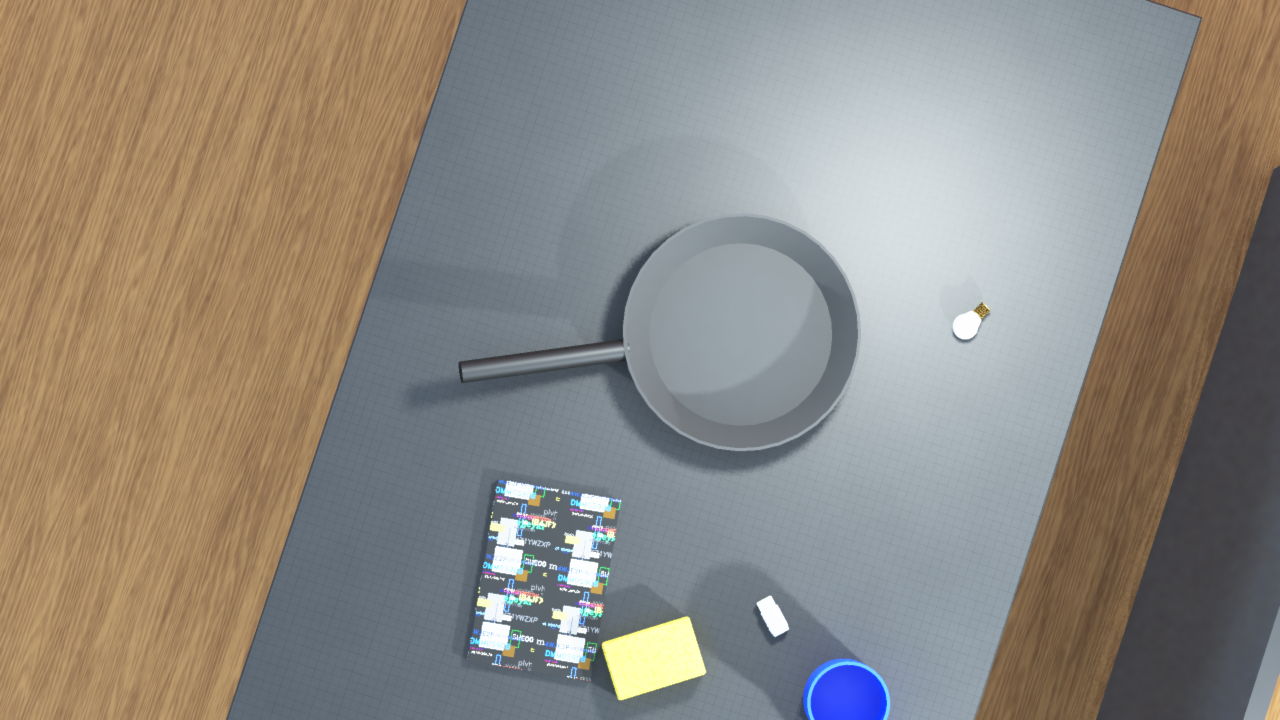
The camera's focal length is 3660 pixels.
Depth reading at the spot at [527, 594]? Use feet. Round it. Answer: 12
Estimate how far from the lens the bulb seen at [969, 322] is. Use feet. Round it. Answer: 12
For this image, determine the depth of the book seen at [543, 580]. Use feet. Round it. Answer: 12
